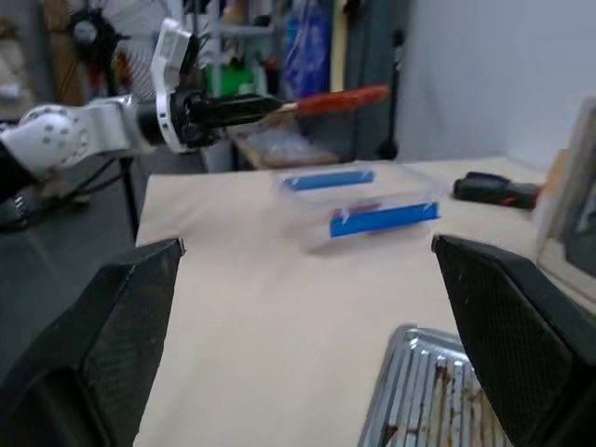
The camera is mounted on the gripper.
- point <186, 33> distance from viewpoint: 0.34 m
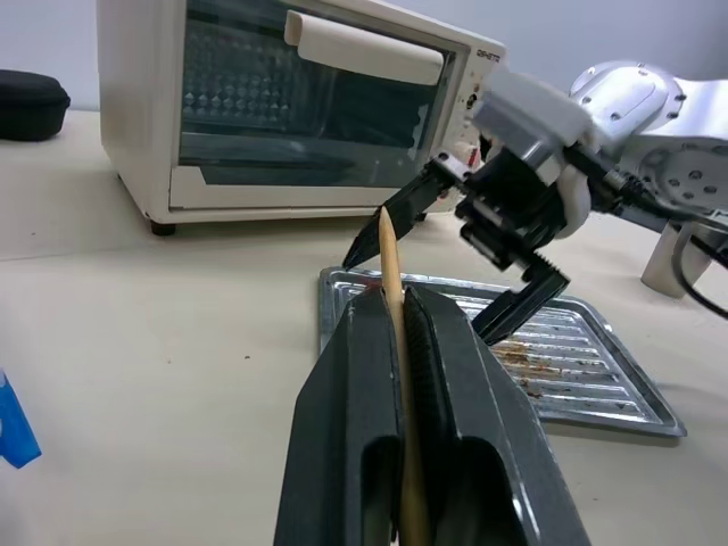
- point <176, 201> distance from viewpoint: 0.35 m
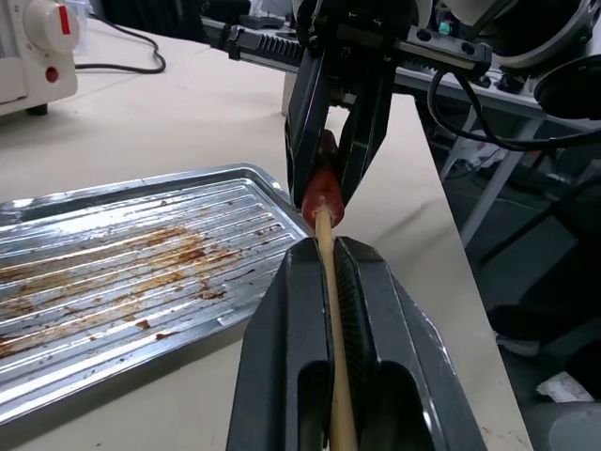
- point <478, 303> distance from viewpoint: 0.26 m
